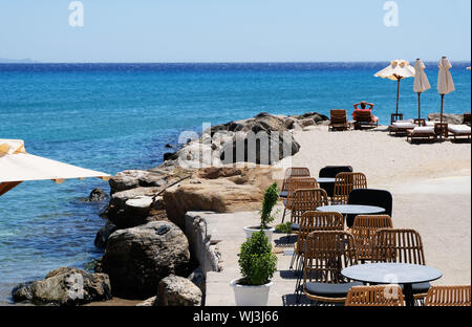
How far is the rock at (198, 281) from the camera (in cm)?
1039.5
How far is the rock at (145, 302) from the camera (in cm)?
995.3
